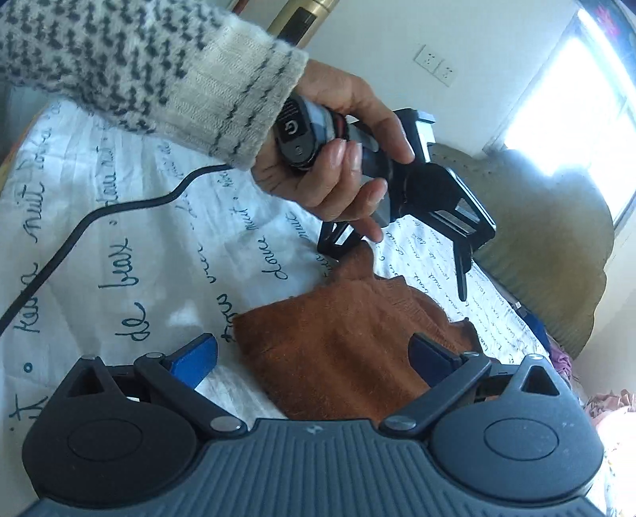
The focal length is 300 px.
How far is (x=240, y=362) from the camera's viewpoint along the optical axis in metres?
0.155

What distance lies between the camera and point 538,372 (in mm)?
68

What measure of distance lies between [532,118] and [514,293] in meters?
0.869

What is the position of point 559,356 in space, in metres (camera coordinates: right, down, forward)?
(0.988, 0.358, 0.846)

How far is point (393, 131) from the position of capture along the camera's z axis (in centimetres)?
17.0

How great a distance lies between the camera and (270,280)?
9.26 inches

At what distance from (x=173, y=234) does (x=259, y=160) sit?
0.279 feet

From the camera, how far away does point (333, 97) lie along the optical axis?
157 millimetres

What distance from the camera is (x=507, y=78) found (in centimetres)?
83.2

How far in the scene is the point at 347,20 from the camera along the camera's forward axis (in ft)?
2.610

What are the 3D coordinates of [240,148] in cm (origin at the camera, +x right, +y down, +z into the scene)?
(-4.0, -6.4, 14.9)

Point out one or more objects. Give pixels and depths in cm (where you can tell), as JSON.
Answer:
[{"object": "black cable", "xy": [99, 211]}, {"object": "green padded headboard", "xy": [549, 247], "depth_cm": 112.7}, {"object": "sweater", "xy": [350, 342], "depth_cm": 20.1}]

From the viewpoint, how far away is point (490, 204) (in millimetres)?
1065

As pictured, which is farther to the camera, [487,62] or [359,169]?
[487,62]

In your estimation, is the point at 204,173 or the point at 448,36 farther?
the point at 448,36

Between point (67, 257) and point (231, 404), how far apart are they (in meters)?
0.125

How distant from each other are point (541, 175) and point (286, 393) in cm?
137.5

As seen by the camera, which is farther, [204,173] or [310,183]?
[204,173]
